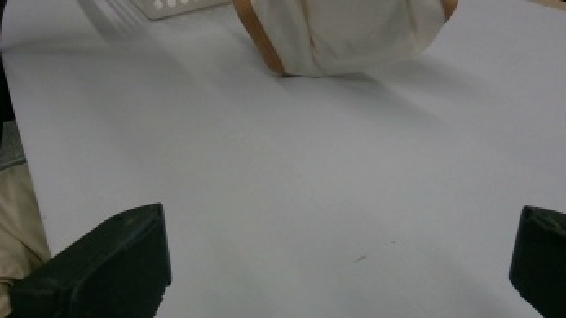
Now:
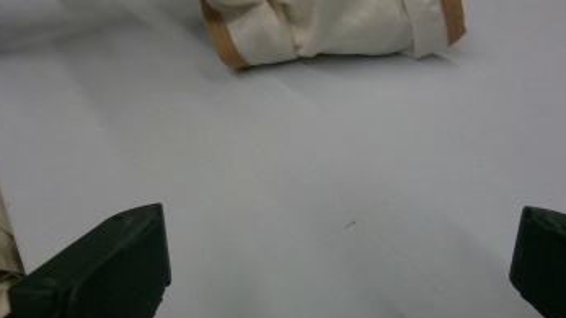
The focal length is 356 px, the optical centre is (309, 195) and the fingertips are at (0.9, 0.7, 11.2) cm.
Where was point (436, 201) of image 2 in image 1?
[440, 242]
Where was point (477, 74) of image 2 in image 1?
[480, 116]
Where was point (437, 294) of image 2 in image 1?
out of view
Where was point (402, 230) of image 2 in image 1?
[407, 268]
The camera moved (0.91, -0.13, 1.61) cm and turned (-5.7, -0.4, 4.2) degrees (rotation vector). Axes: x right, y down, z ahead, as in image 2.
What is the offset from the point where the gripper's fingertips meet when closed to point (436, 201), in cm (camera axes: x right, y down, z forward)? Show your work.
Match in image 1: (440, 242)
Lens distortion: small
Without the rotation = (440, 242) rotated by (5.7, 0.4, -4.2) degrees = (444, 197)
Disparity in x = 444 - 436 = 8 px, too small to triangulate
Estimated depth ≈ 16.0 cm
Right of the camera = (x - centre x) × depth / focal length = (436 - 309) × 16.0 / 356 = 5.7 cm
Down from the camera = (y - centre y) × depth / focal length = (201 - 195) × 16.0 / 356 = 0.3 cm
Offset = (right, down, depth) - fingertips = (5.7, 0.3, 16.0) - (0.9, 0.7, 11.2) = (4.8, -0.4, 4.8) cm
Is that point where the fingertips would close? no
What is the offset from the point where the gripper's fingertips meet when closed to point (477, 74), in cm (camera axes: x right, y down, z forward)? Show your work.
Match in image 1: (480, 116)
Lens distortion: small
Without the rotation = (480, 116) rotated by (5.7, 0.4, -4.2) degrees = (480, 65)
Disparity in y = 65 - 74 = -9 px, too small to triangulate
Estimated depth ≈ 21.4 cm
Right of the camera = (x - centre x) × depth / focal length = (477 - 309) × 21.4 / 356 = 10.1 cm
Down from the camera = (y - centre y) × depth / focal length = (74 - 195) × 21.4 / 356 = -7.3 cm
Offset = (right, down, depth) - fingertips = (10.1, -7.3, 21.4) - (0.9, 0.7, 11.2) = (9.2, -8.0, 10.2) cm
Is that point where the fingertips would close? no
